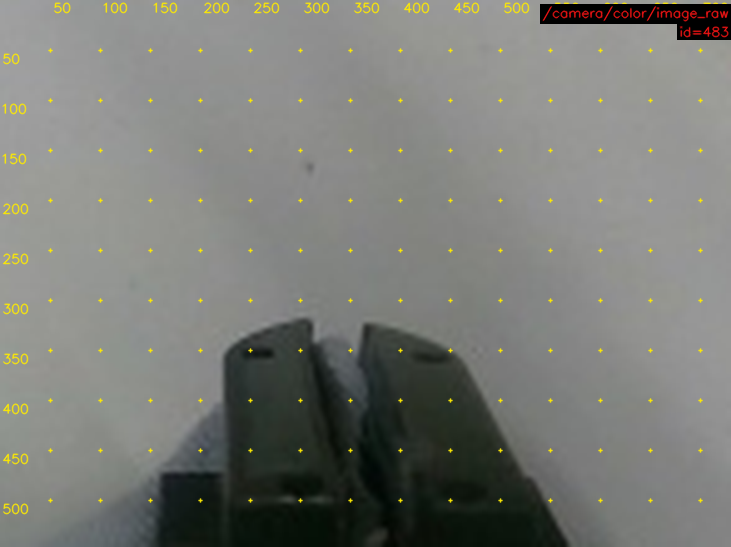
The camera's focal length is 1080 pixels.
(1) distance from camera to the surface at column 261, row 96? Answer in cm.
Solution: approx. 17.6 centimeters
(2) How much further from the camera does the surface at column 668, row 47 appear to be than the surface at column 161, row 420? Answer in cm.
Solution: approx. 4.2 centimeters
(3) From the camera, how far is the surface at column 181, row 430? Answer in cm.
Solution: approx. 15.4 centimeters
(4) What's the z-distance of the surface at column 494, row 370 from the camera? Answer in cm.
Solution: approx. 16.8 centimeters
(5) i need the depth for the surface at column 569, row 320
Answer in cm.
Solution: approx. 17.4 centimeters
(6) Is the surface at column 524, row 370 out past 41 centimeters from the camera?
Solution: nope
